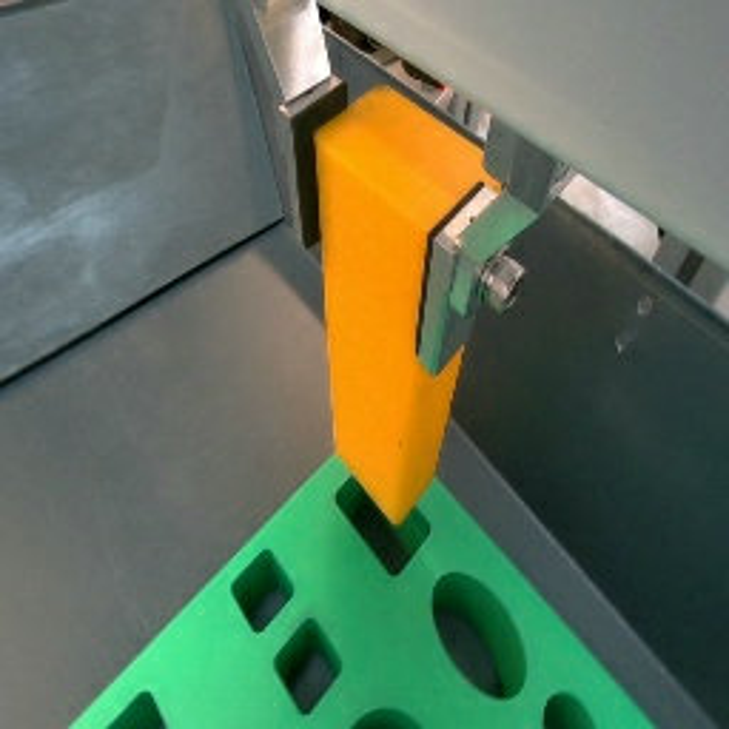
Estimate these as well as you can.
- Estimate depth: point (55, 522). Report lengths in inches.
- approx. 12.2 inches
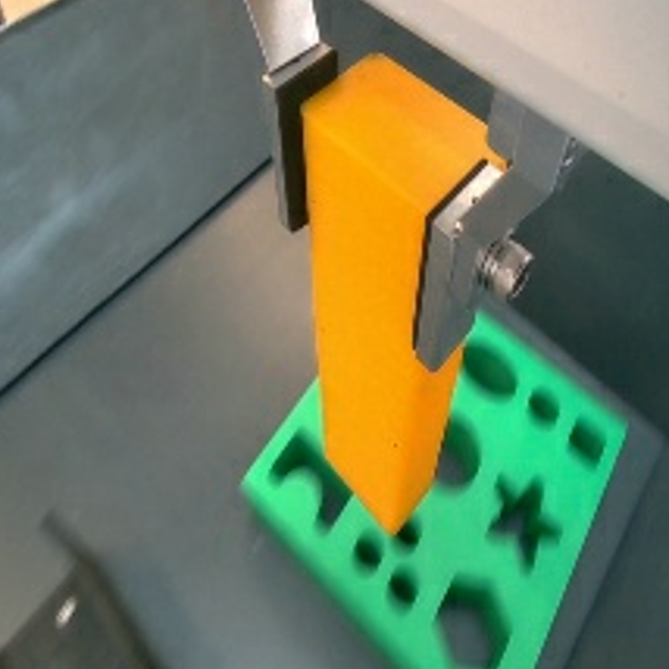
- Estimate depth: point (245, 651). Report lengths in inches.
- approx. 14.8 inches
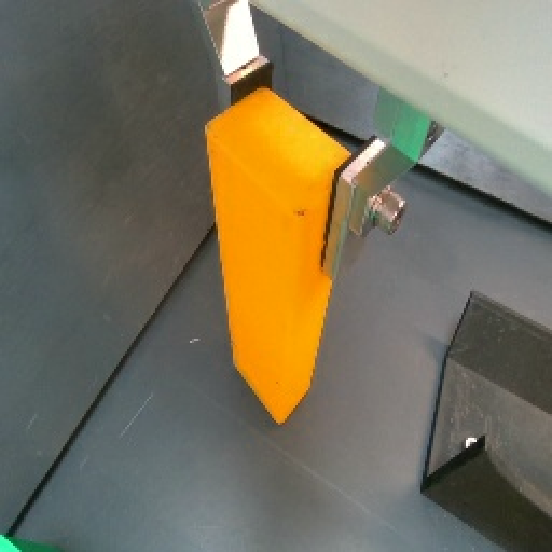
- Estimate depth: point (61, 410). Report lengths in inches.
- approx. 8.4 inches
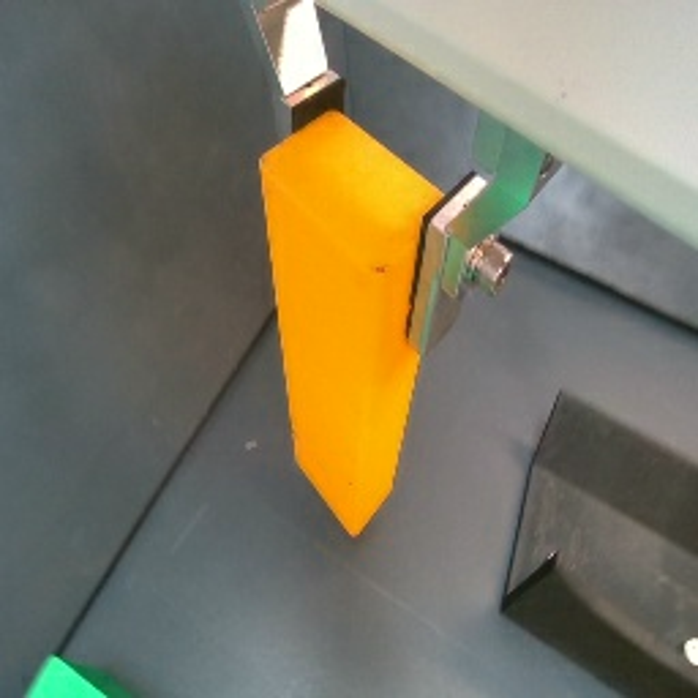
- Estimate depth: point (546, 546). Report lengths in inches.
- approx. 10.2 inches
